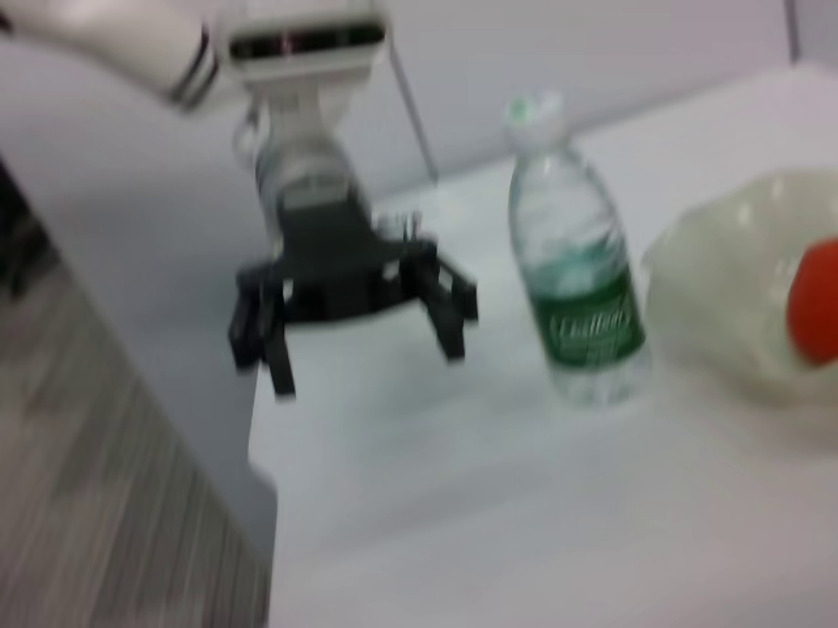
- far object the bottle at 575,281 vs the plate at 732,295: the plate
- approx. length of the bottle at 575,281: 0.175 meters
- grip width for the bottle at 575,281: 0.058 meters
